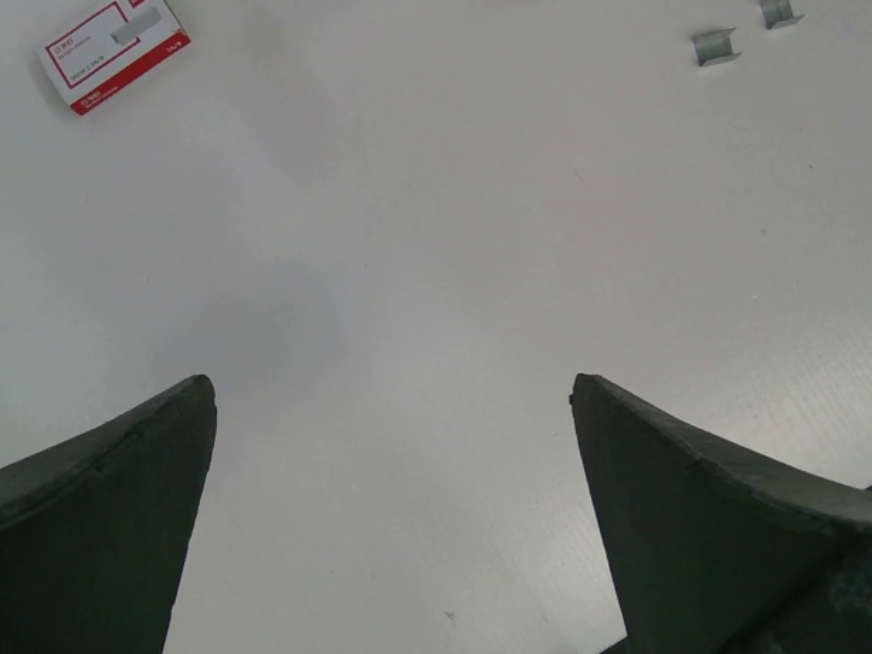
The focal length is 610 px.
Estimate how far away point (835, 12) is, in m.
0.285
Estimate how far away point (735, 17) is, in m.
0.289
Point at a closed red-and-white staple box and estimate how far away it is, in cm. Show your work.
Position in the image: (114, 47)
Edge pixels: (54, 85), (168, 5)
Size in pixels = √((168 - 54)² + (85 - 5)²) = 139 px
Actual size ≈ 6.9 cm
Depth = focal length × actual size / size in pixels = 610 × 6.9 / 139 = 30.3 cm
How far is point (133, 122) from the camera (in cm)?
31.1
